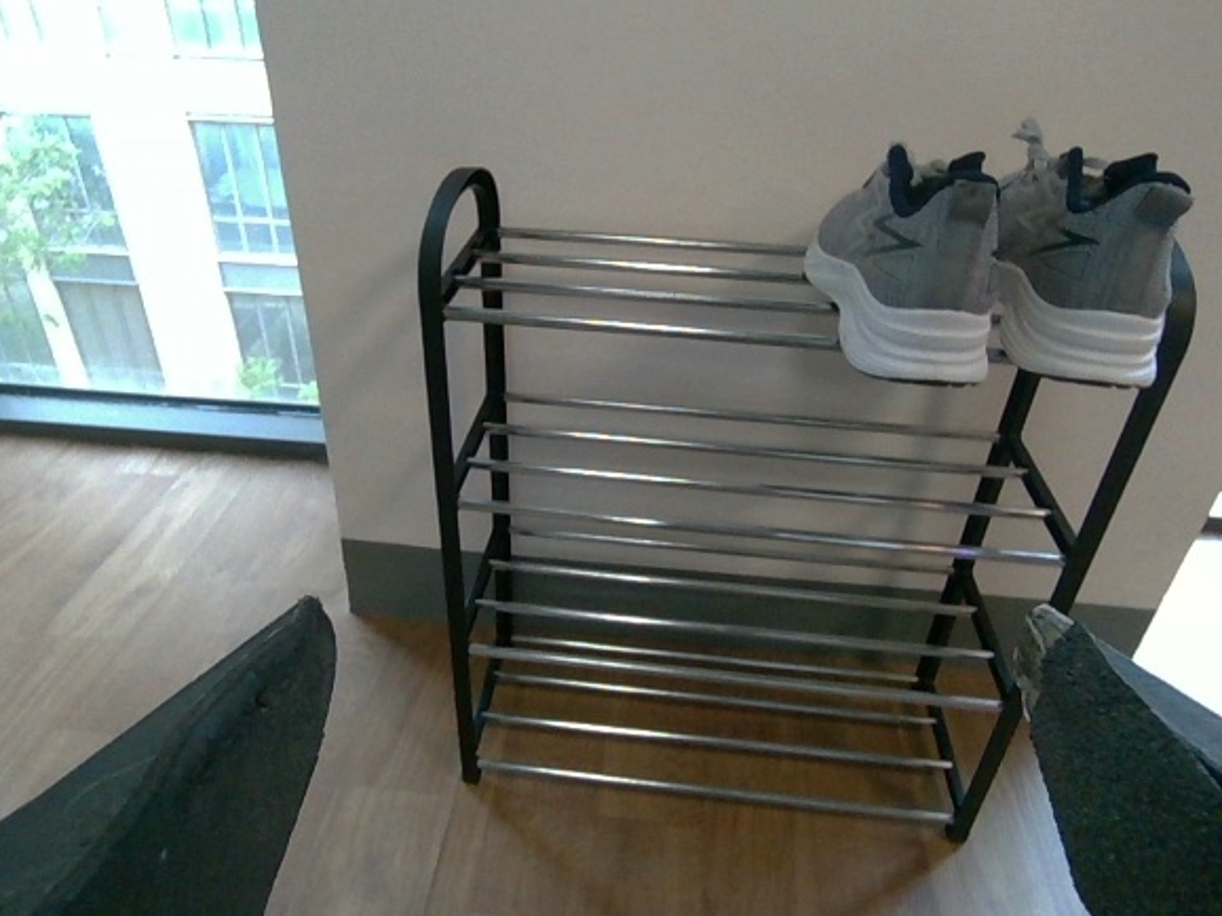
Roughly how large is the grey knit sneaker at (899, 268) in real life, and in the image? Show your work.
Physical size ≈ 12.5 cm
Opposite edges: (892, 379), (907, 154)
Size in the image = √((907 − 892)² + (379 − 154)²) = 225 px
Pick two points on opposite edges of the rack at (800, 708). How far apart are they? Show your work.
Physical size ≈ 45.2 cm
Opposite edges: (435, 472), (1095, 548)
Size in the image = √((1095 − 435)² + (548 − 472)²) = 664 px
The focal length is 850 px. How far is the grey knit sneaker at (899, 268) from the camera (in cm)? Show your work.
Distance = focal length × physical size / size in the image = 850 × 12.5 / 225 = 47.2 cm
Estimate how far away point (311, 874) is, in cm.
72.7
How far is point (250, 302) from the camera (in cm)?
132.8
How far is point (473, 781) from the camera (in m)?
0.80
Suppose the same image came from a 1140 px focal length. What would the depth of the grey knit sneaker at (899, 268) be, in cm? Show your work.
Distance = focal length × physical size / size in the image = 1140 × 12.5 / 225 = 63.3 cm
